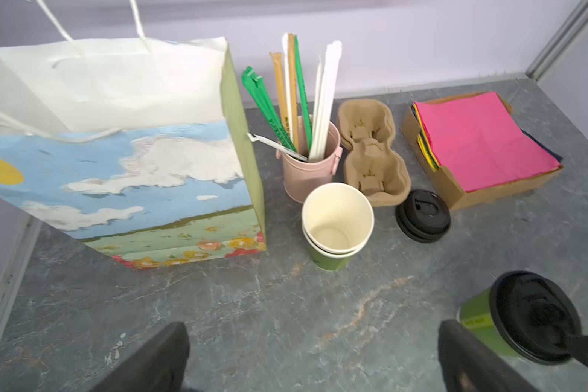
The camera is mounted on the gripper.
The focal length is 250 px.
Relative to my gripper, is the paper bag at (117, 147) on the left or the right? left
Camera distance of the coffee at (489, 323)? Measure in centimeters. approx. 29 cm
Robot, how far up or down in your own frame do you need to shift to line up with the paper bag at (117, 147)? Measure in centimeters. up: 3 cm
distance left right from fingers to the coffee at (489, 323)? Measure in centimeters. right: 21 cm
Still short of the paper bag at (117, 147) after the jaws advance 30 cm straight ahead? (yes/no) no
